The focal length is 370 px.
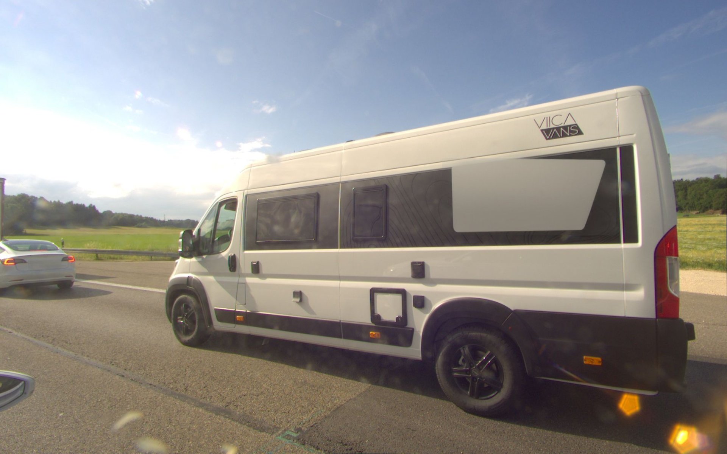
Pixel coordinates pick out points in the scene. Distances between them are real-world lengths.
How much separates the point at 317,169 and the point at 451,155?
4.92 ft

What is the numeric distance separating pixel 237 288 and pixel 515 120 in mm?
3576

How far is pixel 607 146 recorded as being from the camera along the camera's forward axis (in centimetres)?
266

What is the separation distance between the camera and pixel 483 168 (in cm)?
310

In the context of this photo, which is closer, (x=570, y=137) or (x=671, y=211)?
(x=671, y=211)

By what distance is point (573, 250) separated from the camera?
2.72 meters

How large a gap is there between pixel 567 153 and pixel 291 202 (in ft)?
9.03

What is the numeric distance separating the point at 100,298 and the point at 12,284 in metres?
2.81

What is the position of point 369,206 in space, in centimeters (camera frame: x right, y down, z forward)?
(6, -28, 393)

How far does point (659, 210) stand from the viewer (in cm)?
248

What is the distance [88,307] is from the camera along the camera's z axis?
26.2 ft

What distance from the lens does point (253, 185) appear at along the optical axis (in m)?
4.56

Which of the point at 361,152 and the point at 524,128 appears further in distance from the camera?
the point at 361,152

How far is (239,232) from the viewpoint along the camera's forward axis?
460 cm

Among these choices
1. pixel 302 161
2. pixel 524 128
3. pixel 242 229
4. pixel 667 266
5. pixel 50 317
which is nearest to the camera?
pixel 667 266

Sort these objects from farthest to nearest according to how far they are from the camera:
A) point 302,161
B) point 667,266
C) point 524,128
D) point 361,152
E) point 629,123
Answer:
point 302,161
point 361,152
point 524,128
point 629,123
point 667,266

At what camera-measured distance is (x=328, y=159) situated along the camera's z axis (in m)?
4.01

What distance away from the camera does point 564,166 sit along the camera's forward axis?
2.79 m

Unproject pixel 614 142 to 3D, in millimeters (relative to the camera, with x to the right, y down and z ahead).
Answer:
(1775, -626, 2635)

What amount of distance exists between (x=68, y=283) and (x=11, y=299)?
217 cm

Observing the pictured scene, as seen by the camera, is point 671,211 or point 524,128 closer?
point 671,211

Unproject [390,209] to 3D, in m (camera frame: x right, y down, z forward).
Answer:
(0.25, -0.22, 3.52)

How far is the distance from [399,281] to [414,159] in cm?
110
